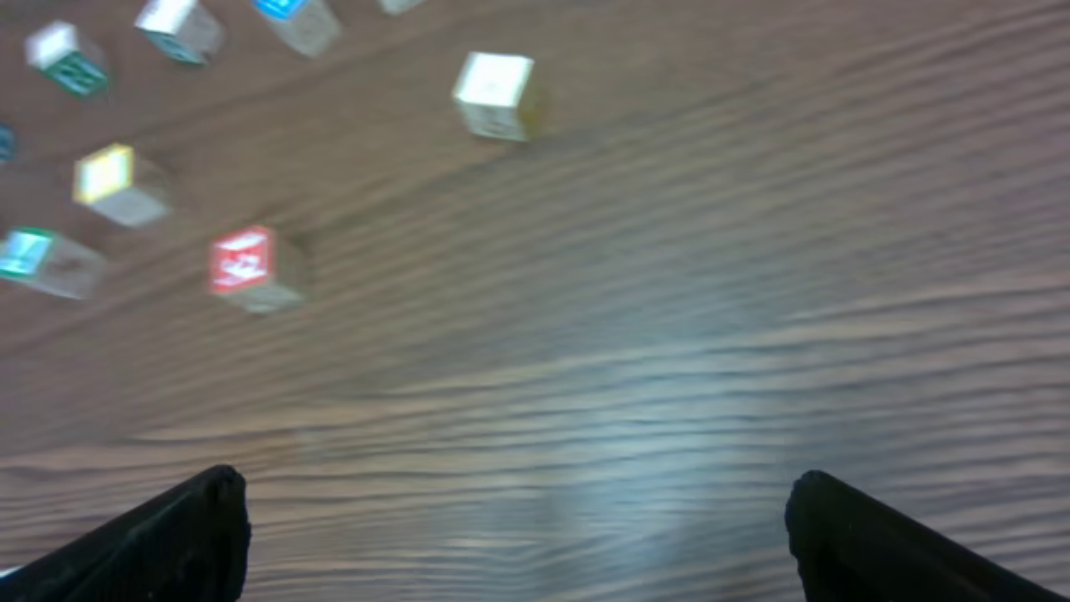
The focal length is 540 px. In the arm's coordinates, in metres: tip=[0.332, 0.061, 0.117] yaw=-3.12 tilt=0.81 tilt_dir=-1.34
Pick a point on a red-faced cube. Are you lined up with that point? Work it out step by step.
Red-faced cube: pixel (258, 265)
Where the gripper would land if lowered vertically: (600, 502)
Gap right in the picture ≈ -0.155 m
Gap up in the picture ≈ 0.104 m
Picture right, in the arm's axes = (cos(yaw), sin(yaw)) = (cos(-3.12), sin(-3.12)) = (-1.000, -0.022)
Picture up, in the arm's axes = (-sin(yaw), cos(yaw)) = (0.022, -1.000)
Move = gap right * picture right + gap up * picture up = -0.155 * (-1.000, -0.022) + 0.104 * (0.022, -1.000) = (0.157, -0.101) m
New position = tip + move = (0.332, 0.061) + (0.157, -0.101) = (0.489, -0.040) m
Length of the move = sqrt(0.157^2 + (-0.101)^2) = 0.187 m
Lined up (within 0.02 m)? 0.187 >= 0.02, so no
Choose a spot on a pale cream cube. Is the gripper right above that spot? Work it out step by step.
Pale cream cube: pixel (121, 184)
Where the gripper would land if lowered vertically: (600, 502)
Gap right in the picture ≈ -0.258 m
Gap up in the picture ≈ 0.164 m
Picture right, in the arm's axes = (cos(yaw), sin(yaw)) = (cos(-3.12), sin(-3.12)) = (-1.000, -0.022)
Picture up, in the arm's axes = (-sin(yaw), cos(yaw)) = (0.022, -1.000)
Move = gap right * picture right + gap up * picture up = -0.258 * (-1.000, -0.022) + 0.164 * (0.022, -1.000) = (0.262, -0.158) m
New position = tip + move = (0.332, 0.061) + (0.262, -0.158) = (0.594, -0.097) m
Length of the move = sqrt(0.262^2 + (-0.158)^2) = 0.306 m
Lined up (within 0.02 m)? 0.306 >= 0.02, so no
